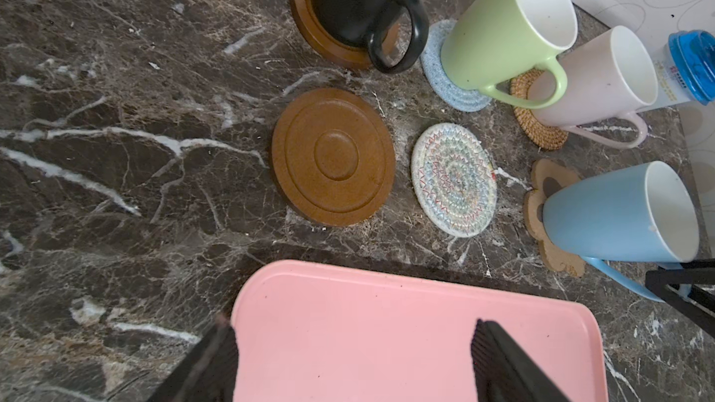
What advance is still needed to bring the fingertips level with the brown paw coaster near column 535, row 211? Around 24.0 cm.
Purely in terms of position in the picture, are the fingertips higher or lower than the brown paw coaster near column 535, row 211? Lower.
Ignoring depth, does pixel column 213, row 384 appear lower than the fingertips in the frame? Yes.
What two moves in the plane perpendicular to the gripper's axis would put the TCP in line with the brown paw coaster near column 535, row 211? 20.1 cm right; 13.3 cm down.
